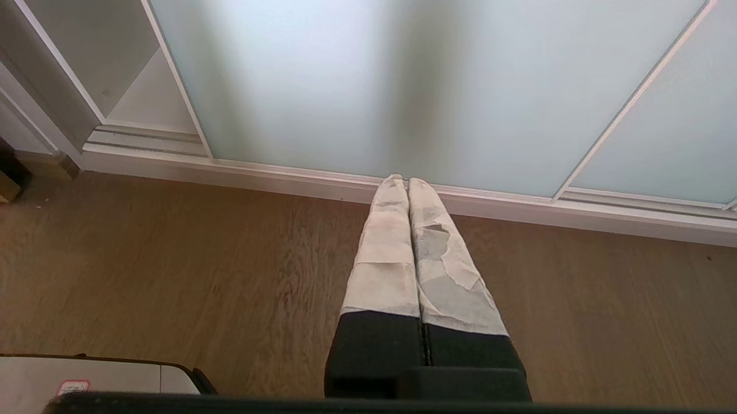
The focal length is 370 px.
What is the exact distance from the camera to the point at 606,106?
0.629m

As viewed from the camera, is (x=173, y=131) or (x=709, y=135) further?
(x=173, y=131)

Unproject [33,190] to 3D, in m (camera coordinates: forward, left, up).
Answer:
(0.848, 0.786, 0.042)

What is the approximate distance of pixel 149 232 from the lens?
32.09 inches

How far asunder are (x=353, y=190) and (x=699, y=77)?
65.2 cm

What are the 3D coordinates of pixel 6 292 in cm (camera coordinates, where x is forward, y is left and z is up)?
(72.2, 72.2, -16.5)

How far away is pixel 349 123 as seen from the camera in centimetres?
71.9

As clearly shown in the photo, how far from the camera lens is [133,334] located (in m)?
0.698

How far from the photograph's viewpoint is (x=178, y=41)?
611 millimetres

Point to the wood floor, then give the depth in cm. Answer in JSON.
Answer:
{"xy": [173, 270], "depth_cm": 77.4}

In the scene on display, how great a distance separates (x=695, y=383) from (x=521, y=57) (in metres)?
0.745

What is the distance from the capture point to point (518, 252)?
86.1 cm

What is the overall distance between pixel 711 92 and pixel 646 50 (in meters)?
0.169

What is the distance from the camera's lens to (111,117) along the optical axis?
896mm

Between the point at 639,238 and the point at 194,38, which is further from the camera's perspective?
the point at 639,238

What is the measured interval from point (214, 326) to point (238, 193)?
31.7cm

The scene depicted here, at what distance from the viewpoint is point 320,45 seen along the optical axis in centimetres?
59.1
